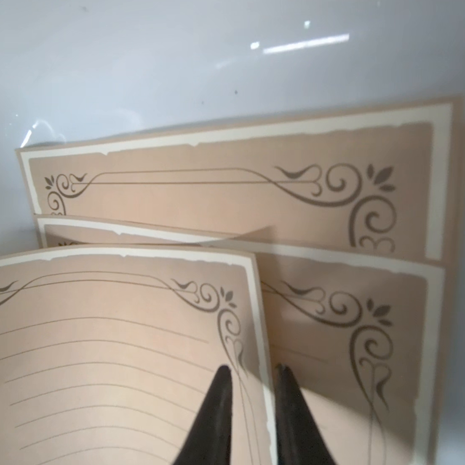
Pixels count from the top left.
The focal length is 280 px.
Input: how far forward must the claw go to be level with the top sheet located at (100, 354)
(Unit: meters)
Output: approx. 0.033 meters
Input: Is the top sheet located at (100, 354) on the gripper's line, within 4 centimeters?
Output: no
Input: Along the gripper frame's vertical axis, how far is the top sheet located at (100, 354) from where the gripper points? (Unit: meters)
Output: 0.031 meters down
